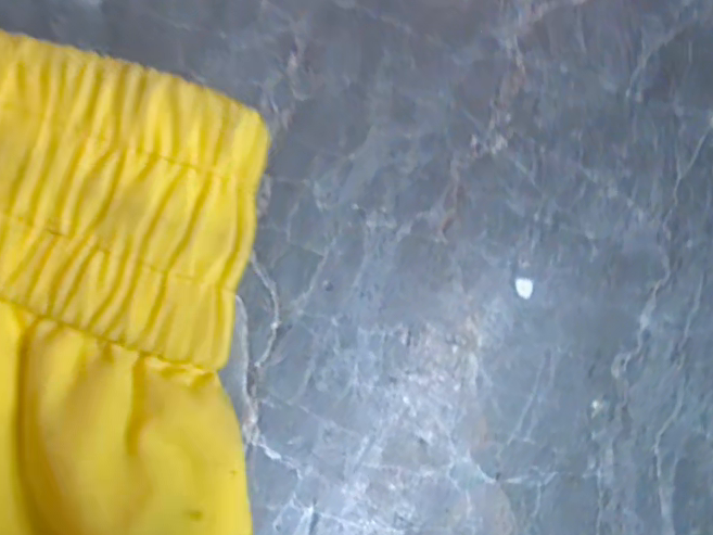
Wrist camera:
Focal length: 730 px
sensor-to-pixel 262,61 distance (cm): 18
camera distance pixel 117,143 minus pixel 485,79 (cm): -6
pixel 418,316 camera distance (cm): 19
